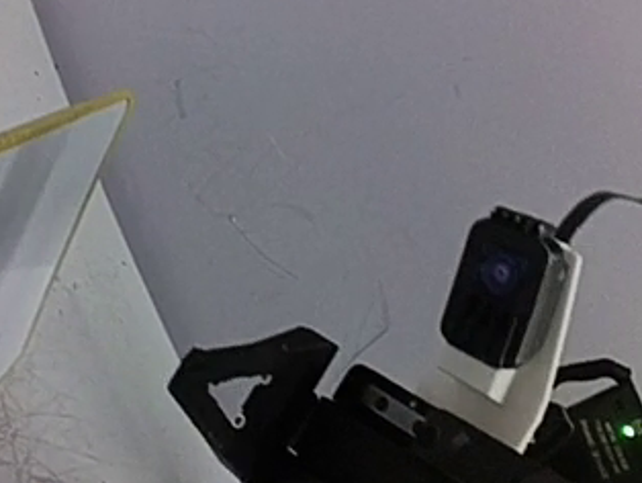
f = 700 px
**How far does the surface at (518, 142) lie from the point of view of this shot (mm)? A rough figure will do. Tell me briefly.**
About 684 mm.

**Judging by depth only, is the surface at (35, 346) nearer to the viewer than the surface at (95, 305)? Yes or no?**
yes

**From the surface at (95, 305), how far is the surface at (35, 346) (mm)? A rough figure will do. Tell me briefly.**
Somewhere around 115 mm.

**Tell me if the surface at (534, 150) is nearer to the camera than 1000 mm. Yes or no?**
yes

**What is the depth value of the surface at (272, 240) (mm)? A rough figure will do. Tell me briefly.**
Approximately 738 mm.

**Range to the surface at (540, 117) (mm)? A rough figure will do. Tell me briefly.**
677 mm from the camera.

